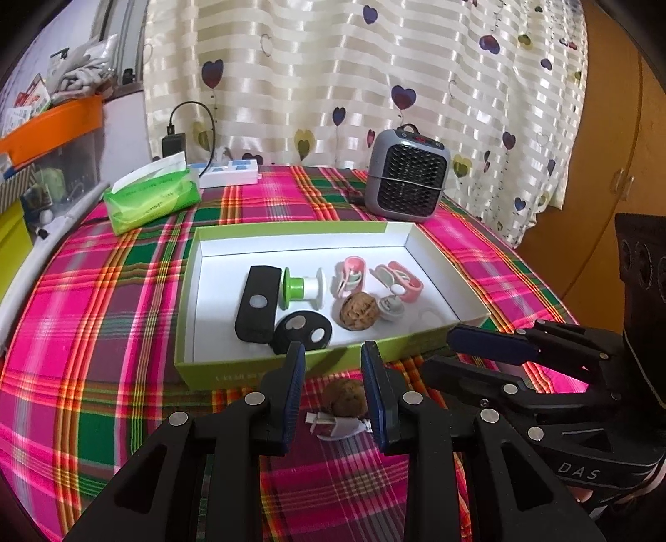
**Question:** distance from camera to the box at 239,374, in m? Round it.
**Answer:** 0.14

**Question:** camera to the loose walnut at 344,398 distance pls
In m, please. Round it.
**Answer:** 0.14

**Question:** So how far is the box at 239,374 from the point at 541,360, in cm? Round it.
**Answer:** 19

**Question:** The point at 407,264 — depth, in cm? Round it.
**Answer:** 28

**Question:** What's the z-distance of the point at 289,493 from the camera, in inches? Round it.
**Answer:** 4

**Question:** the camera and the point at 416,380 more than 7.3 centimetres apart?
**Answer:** yes

